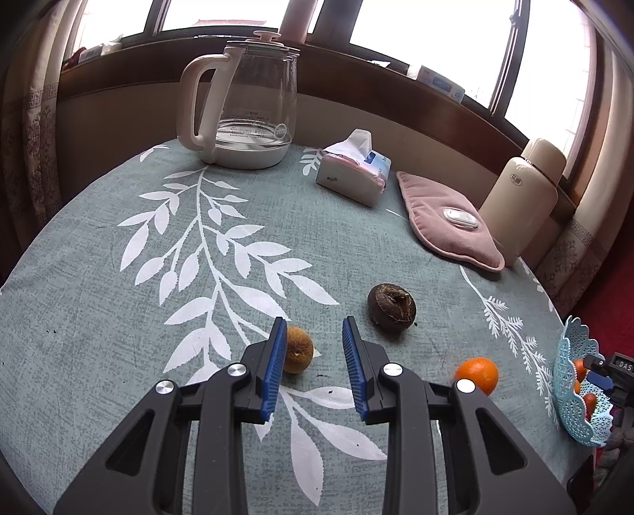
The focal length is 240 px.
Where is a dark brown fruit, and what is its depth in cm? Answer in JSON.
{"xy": [390, 304], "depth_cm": 17.6}
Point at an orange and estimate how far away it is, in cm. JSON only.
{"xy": [480, 370], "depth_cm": 13.7}
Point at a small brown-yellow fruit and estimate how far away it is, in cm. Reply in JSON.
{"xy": [298, 360], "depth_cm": 13.0}
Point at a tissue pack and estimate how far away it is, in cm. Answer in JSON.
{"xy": [353, 170], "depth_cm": 30.7}
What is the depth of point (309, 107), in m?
0.449
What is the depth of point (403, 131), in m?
0.470
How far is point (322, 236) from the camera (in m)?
0.242
